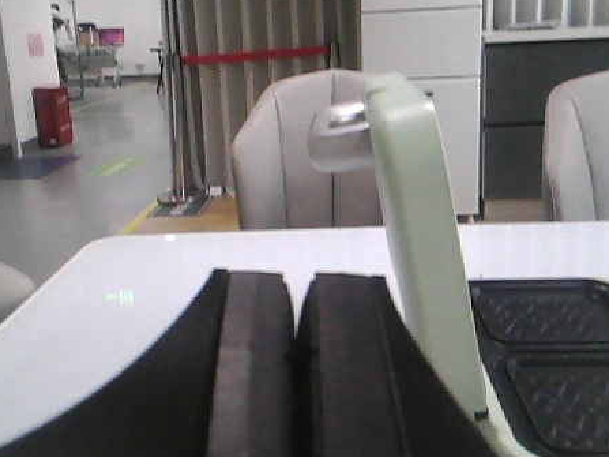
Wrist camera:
Given 500 mm, is the surface at (582, 141) nearer the camera than that? (Y/N) Answer: N.
Between the surface at (324, 454) and the surface at (563, 420), which is nearer the lens? Answer: surface at (324, 454)
i need the depth for the surface at (183, 254)
Use millimeters. Digits only. Answer: 869
